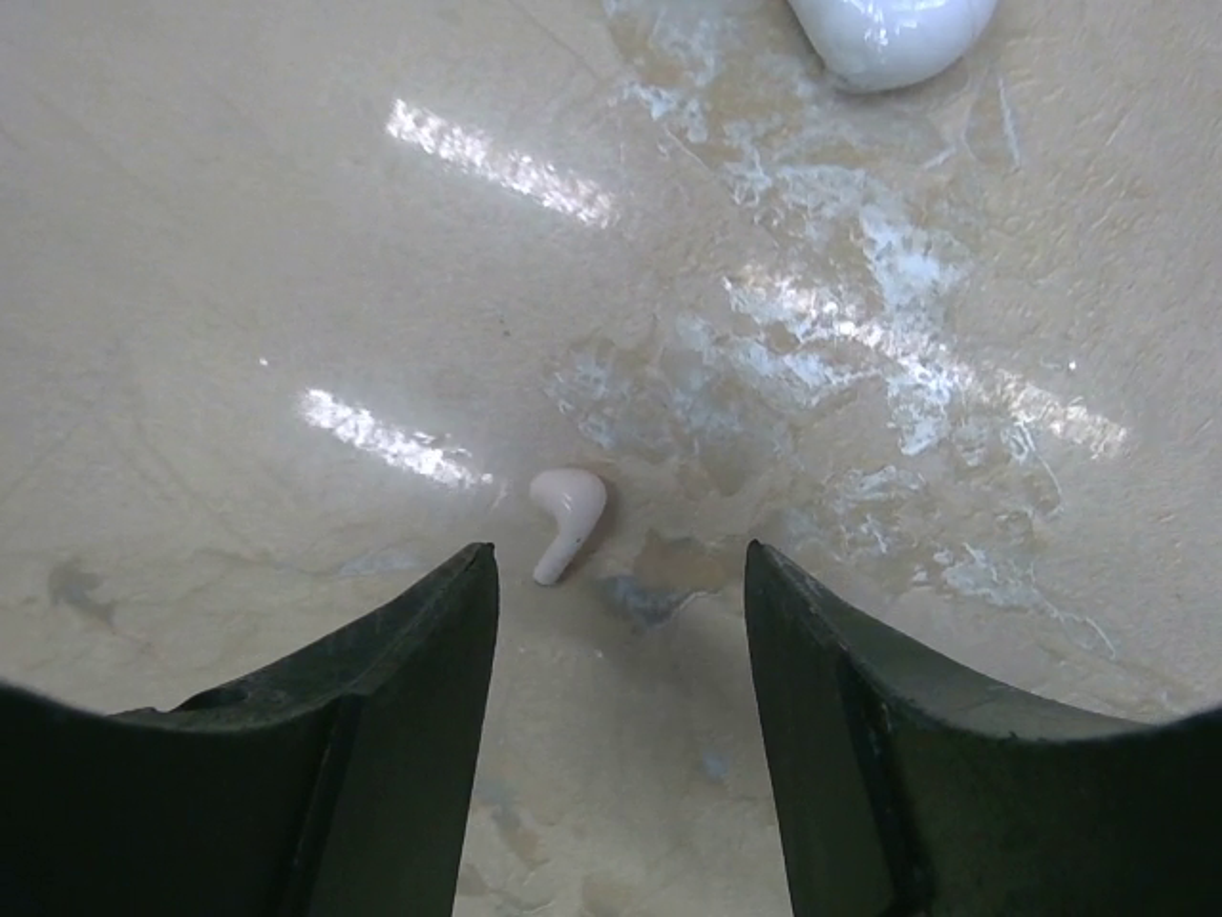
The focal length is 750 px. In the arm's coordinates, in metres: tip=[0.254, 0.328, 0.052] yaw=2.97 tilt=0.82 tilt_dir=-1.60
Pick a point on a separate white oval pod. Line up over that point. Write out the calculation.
Separate white oval pod: at (881, 46)
Where the gripper would land: (643, 531)
Gap right in the picture ≈ 0.051 m
Gap up in the picture ≈ 0.102 m
Picture right, in the arm's axes = (cos(yaw), sin(yaw)) = (cos(2.97), sin(2.97)) = (-0.985, 0.171)
Picture up, in the arm's axes = (-sin(yaw), cos(yaw)) = (-0.171, -0.985)
Move = gap right · picture right + gap up · picture up = 0.051 · (-0.985, 0.171) + 0.102 · (-0.171, -0.985) = (-0.068, -0.092) m
Goal = tip + move = (0.254, 0.328) + (-0.068, -0.092) = (0.186, 0.236) m
Length of the move = √((-0.068)² + (-0.092)²) = 0.114 m
Already lined up (within 0.02 m)? 0.114 ≥ 0.02, so no
